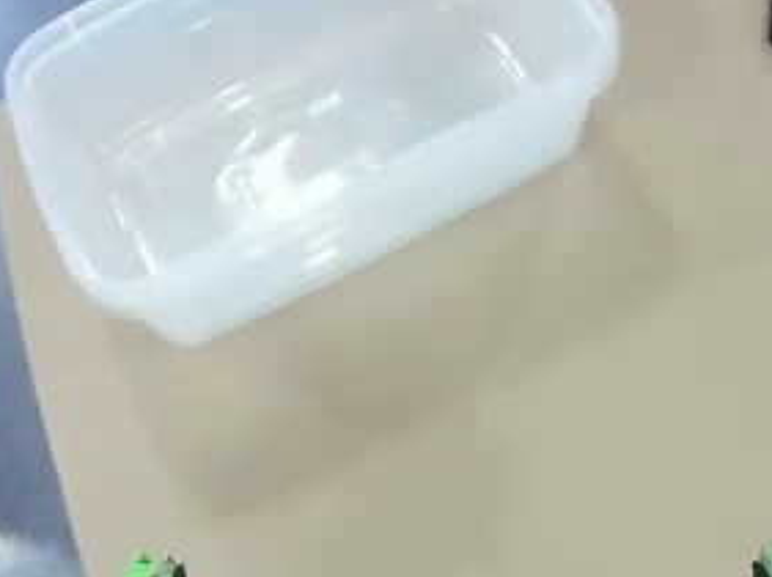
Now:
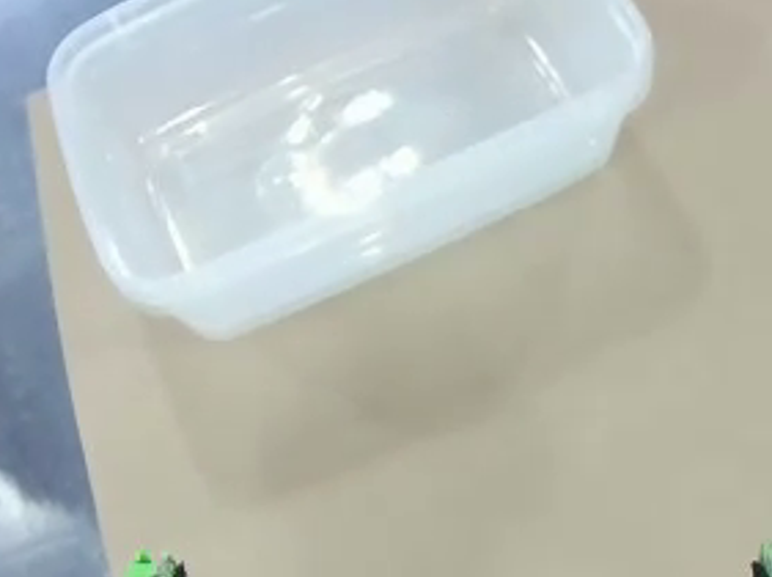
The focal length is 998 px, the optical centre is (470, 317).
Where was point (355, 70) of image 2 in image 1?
[313, 70]
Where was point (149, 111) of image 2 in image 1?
[106, 118]
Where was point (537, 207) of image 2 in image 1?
[504, 198]
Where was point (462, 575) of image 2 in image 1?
[450, 573]
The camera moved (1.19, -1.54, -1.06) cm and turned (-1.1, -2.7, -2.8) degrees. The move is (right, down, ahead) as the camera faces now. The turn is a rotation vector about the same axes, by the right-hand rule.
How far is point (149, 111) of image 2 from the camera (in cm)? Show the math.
In image 1: (106, 118)
Lens distortion: too large to triangulate
Depth ≈ 63.7 cm
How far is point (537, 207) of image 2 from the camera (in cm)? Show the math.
In image 1: (504, 198)
Lens distortion: small
With the camera's turn undone = (504, 198) rotated by (1.1, 2.7, 2.8) degrees = (558, 181)
Disparity in y = 181 - 207 = -26 px
Pixels from centre = 181 - 317 = -136 px
Depth = (focal length · move down - pixels from centre · move ahead) / disparity = (998 · (-1.54) - (-136) · (-1.06)) / (-26) = (-1536.92 - 144.16) / (-26) = -1681.08 / (-26) = 64.7 cm
